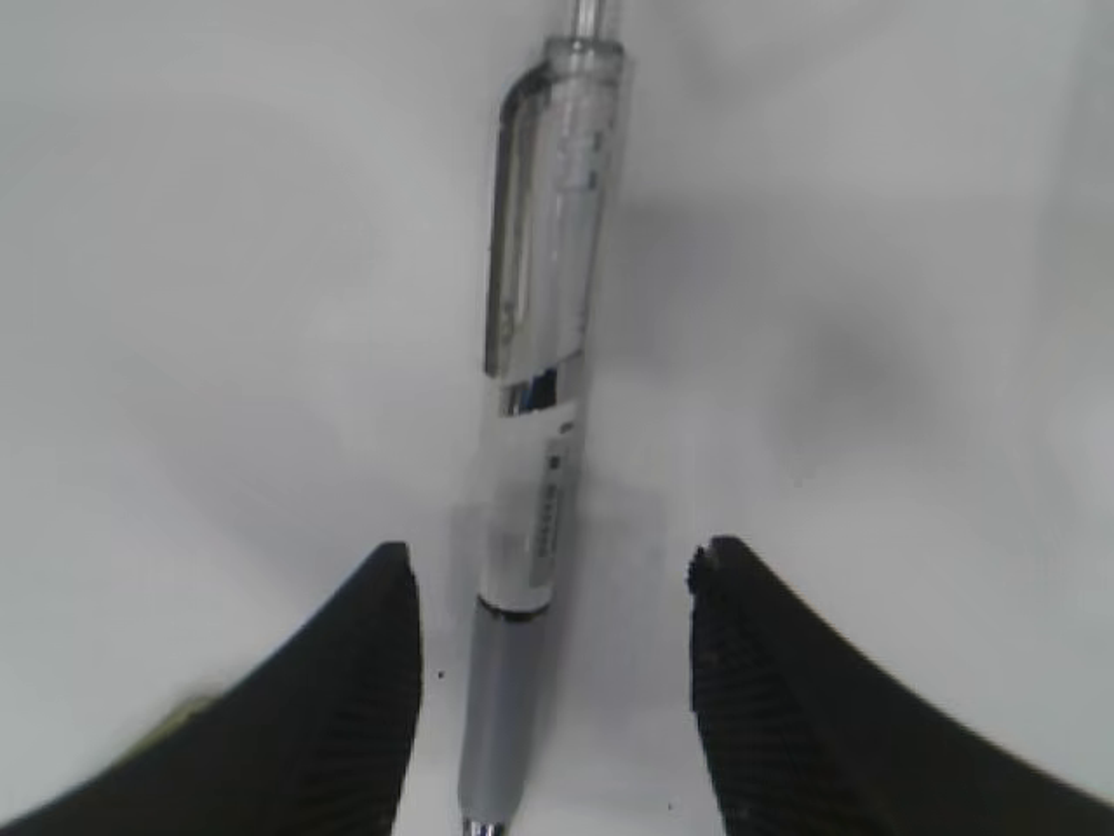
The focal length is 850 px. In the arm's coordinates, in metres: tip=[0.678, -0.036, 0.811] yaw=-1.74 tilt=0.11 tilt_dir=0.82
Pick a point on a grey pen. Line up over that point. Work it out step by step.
Grey pen: pixel (559, 131)
Spot straight below the gripper: (557, 520)
Error right in the image ~ -0.001 m
Error up in the image ~ 0.058 m
Image right, in the arm's axes = (cos(yaw), sin(yaw)) = (cos(-1.74), sin(-1.74)) = (-0.168, -0.986)
Image up, in the arm's axes = (-sin(yaw), cos(yaw)) = (0.986, -0.168)
Move = error right * image right + error up * image up = -0.001 * (-0.168, -0.986) + 0.058 * (0.986, -0.168) = (0.057, -0.009) m
Goal = tip + move = (0.678, -0.036) + (0.057, -0.009) = (0.735, -0.045) m
Distance to move = sqrt(0.057**2 + (-0.009)**2) = 0.058 m
Lined up before moving (within 0.02 m)? 0.058 >= 0.02, so no
